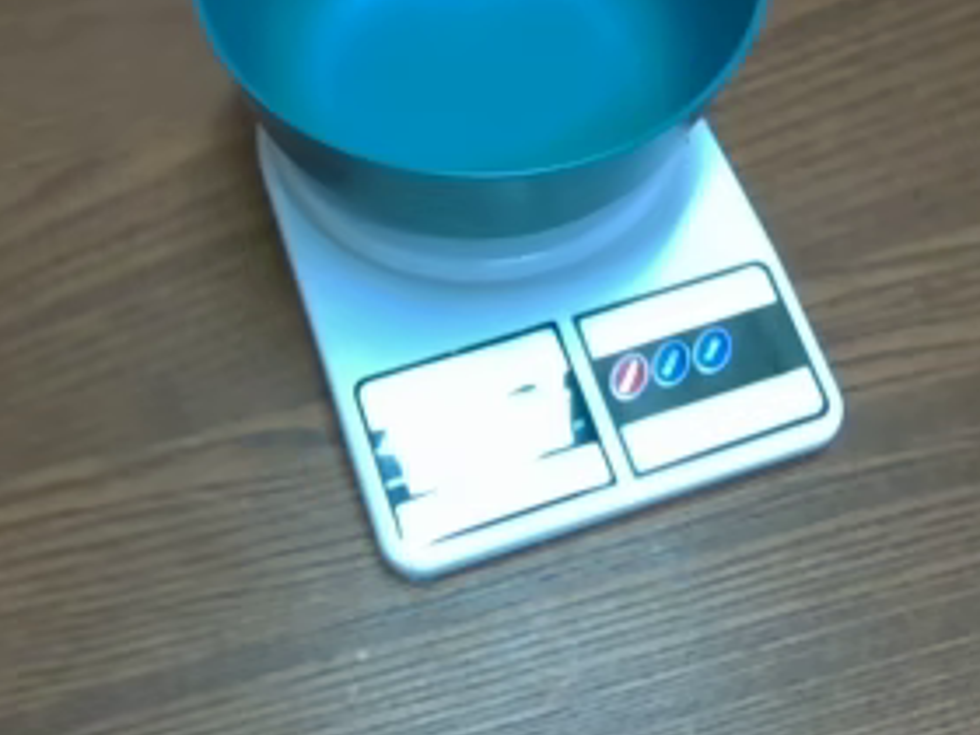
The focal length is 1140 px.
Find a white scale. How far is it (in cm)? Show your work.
Pixel: (579, 369)
Opposite edges: (323, 365), (758, 221)
Size in pixels = sqrt((758 - 323)^2 + (365 - 221)^2) = 458 px
Actual size: about 15.1 cm
Distance from the camera = focal length * actual size / size in pixels = 1140 * 15.1 / 458 = 37.6 cm
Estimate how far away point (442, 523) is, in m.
0.339
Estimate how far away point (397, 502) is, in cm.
34.1
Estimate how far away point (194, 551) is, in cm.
35.0
